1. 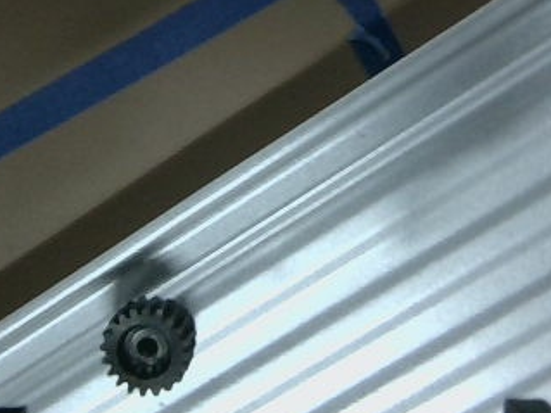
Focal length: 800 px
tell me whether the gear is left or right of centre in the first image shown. left
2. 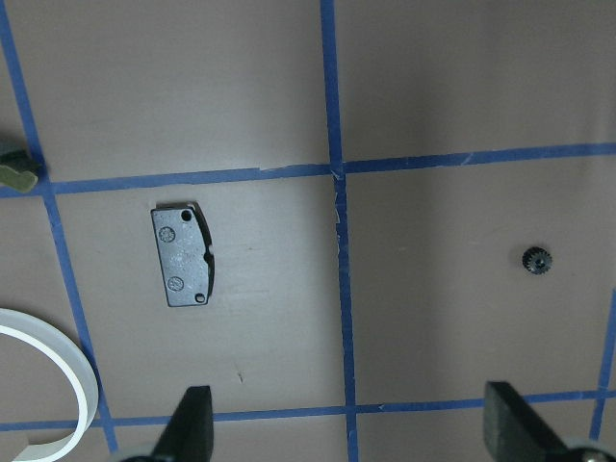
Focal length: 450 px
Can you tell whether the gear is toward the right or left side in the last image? right
